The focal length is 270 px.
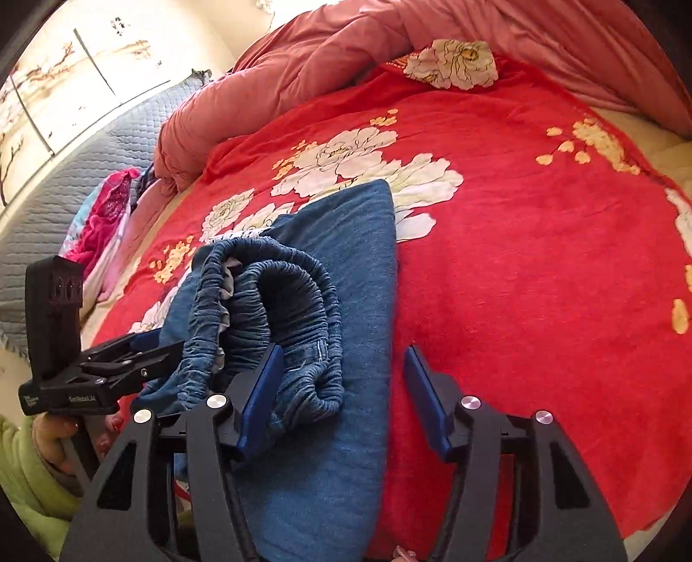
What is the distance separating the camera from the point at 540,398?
77 millimetres

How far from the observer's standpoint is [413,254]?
0.155m

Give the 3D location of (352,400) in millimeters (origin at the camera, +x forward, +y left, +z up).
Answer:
(102, -3, -48)

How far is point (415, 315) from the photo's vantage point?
0.129m

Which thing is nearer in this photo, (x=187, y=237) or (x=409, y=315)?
(x=409, y=315)

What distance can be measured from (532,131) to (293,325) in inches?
10.92

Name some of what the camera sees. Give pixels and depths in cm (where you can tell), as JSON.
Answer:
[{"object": "gathered elastic waistband", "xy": [281, 294], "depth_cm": 12.8}, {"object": "grey padded headboard", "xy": [65, 195]}]

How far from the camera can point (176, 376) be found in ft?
0.374

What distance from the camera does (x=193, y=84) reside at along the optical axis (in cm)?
129.0

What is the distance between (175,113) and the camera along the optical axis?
1.978 ft

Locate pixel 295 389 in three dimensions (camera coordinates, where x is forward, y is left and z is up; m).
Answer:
(0.097, 0.019, -0.041)

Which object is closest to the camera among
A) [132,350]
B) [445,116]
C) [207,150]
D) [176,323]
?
[176,323]

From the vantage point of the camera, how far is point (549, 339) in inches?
3.47

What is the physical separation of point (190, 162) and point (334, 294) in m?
0.841

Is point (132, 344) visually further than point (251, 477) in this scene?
Yes

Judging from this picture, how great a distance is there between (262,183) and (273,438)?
1.184 feet

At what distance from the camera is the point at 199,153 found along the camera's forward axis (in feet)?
2.140

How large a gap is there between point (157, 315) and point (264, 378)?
0.275m
